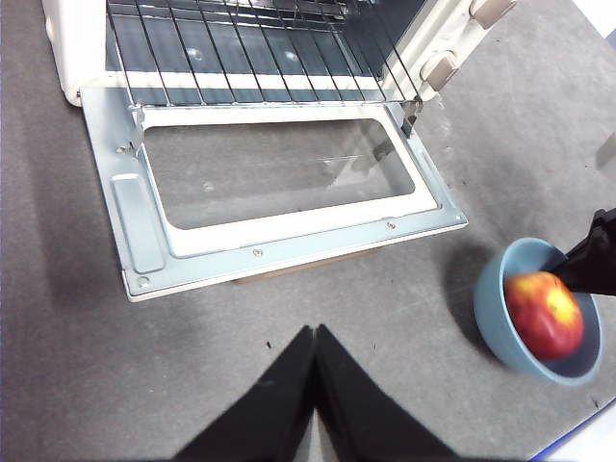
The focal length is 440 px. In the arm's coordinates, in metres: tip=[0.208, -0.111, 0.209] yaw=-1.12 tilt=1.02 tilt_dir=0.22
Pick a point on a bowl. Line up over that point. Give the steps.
Bowl: pixel (529, 254)
Where the gripper would land: (207, 454)
Error right in the image ≈ 0.270 m
Error up in the image ≈ 0.177 m
Image right, in the arm's axes = (cos(yaw), sin(yaw)) = (cos(-1.12), sin(-1.12)) = (0.436, -0.900)
Image up, in the arm's axes = (-sin(yaw), cos(yaw)) = (0.900, 0.436)
Move = error right × image right + error up × image up = 0.270 × (0.436, -0.900) + 0.177 × (0.900, 0.436) = (0.277, -0.166) m
Goal = tip + move = (0.208, -0.111) + (0.277, -0.166) = (0.485, -0.277) m
Length of the move = √(0.277² + (-0.166)²) = 0.323 m
Lined up before moving (within 0.02 m)? 0.323 ≥ 0.02, so no
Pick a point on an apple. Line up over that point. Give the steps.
Apple: pixel (542, 307)
Where the gripper would land: (207, 454)
Error right in the image ≈ 0.253 m
Error up in the image ≈ 0.116 m
Image right, in the arm's axes = (cos(yaw), sin(yaw)) = (cos(-1.12), sin(-1.12)) = (0.436, -0.900)
Image up, in the arm's axes = (-sin(yaw), cos(yaw)) = (0.900, 0.436)
Move = error right × image right + error up × image up = 0.253 × (0.436, -0.900) + 0.116 × (0.900, 0.436) = (0.215, -0.177) m
Goal = tip + move = (0.208, -0.111) + (0.215, -0.177) = (0.423, -0.288) m
Length of the move = √(0.215² + (-0.177)²) = 0.278 m
Lined up before moving (within 0.02 m)? 0.278 ≥ 0.02, so no
